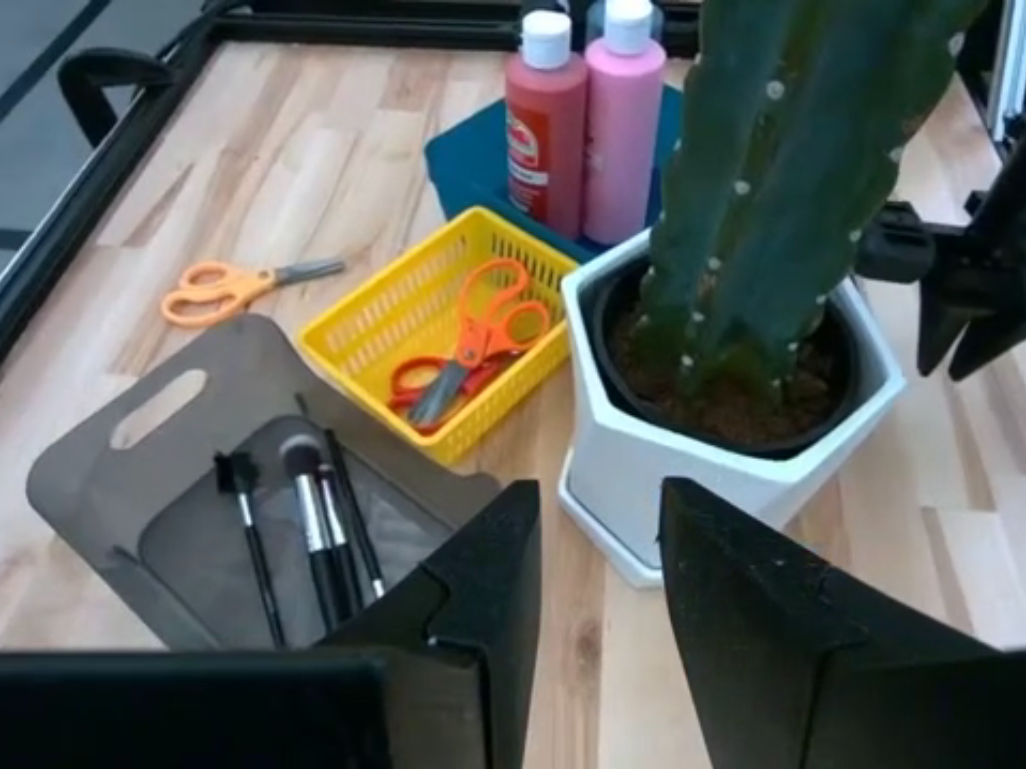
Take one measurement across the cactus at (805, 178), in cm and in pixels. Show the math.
True size ~ 6.3 cm
Opposite edges: (683, 120), (875, 211)
Size in the image = sqrt((875 - 683)**2 + (211 - 120)**2) = 212 px
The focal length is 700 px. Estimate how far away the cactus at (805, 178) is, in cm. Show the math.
Depth = focal length * true size / size in the image = 700 * 6.3 / 212 = 20.8 cm
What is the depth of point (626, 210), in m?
0.489
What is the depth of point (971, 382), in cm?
44.6
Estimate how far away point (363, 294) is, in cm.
41.4
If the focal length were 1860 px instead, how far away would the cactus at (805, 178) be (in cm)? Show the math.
Depth = focal length * true size / size in the image = 1860 * 6.3 / 212 = 55.3 cm
